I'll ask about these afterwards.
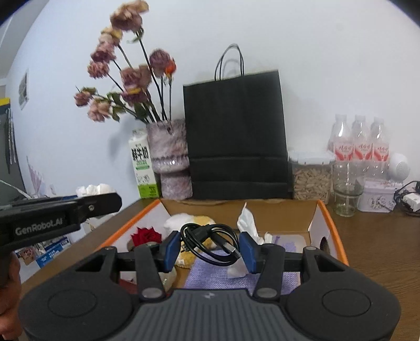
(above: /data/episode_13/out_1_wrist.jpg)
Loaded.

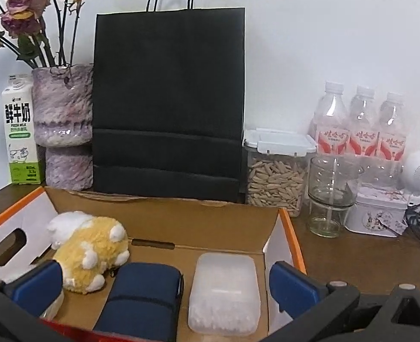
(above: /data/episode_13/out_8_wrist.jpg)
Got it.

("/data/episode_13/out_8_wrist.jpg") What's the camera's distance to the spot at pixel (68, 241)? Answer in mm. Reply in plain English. Somewhere near 317 mm.
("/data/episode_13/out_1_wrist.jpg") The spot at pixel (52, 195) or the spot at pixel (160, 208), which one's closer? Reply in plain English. Pretty sure it's the spot at pixel (160, 208).
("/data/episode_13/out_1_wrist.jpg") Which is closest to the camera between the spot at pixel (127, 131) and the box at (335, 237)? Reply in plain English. Closer: the box at (335, 237)
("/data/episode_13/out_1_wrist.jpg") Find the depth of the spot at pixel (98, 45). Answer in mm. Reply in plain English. I'd estimate 350 mm.
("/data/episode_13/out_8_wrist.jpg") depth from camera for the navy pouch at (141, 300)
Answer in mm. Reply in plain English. The depth is 269 mm.
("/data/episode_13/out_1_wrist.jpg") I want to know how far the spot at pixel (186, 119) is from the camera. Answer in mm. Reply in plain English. It's about 487 mm away.
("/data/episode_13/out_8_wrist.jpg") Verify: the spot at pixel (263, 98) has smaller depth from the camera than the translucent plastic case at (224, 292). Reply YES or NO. NO.
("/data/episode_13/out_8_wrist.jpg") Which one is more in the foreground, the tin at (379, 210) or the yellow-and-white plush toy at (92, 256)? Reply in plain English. I'd say the yellow-and-white plush toy.
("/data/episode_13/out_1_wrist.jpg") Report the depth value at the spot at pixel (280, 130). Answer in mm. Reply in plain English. Looks like 402 mm.
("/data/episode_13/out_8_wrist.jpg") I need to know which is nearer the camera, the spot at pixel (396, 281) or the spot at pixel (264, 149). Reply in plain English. It's the spot at pixel (396, 281).
